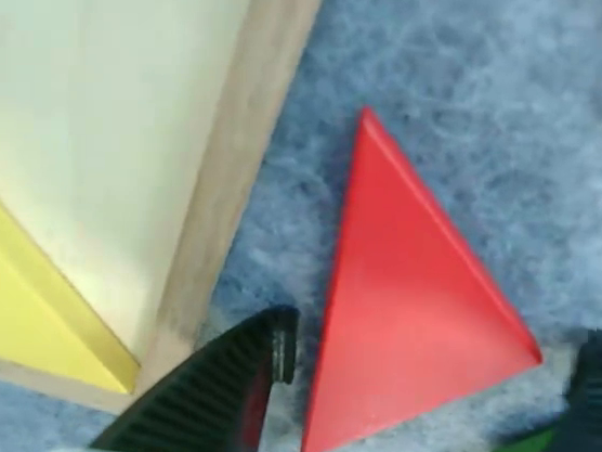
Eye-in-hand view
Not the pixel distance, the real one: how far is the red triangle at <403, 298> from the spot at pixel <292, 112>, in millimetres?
43 millimetres.
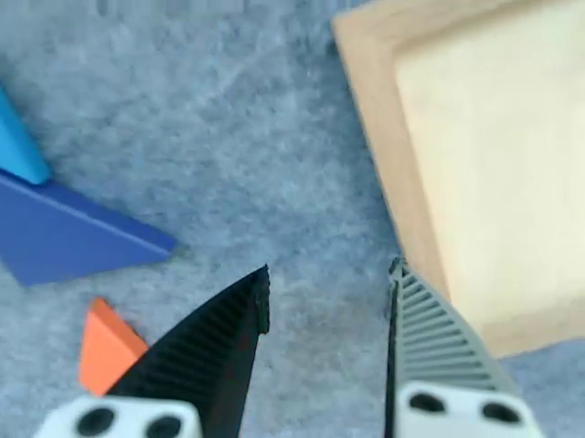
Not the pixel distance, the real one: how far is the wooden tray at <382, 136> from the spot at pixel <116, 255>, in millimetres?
79 millimetres.
